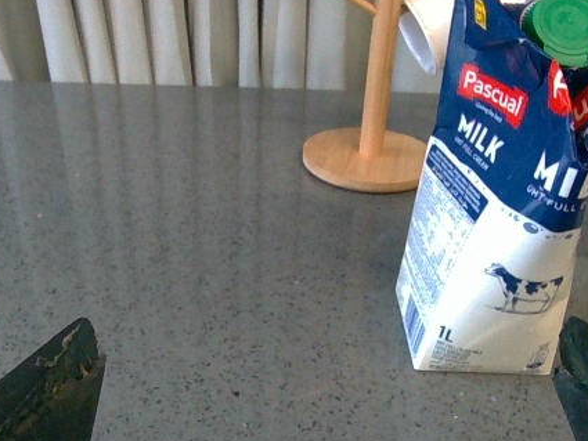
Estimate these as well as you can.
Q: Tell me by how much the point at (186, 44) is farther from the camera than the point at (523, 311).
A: 44.2 centimeters
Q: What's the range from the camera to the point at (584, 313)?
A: 35.8 centimeters
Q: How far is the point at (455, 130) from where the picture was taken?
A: 27.8 centimeters
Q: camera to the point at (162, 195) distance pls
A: 46.6 centimeters
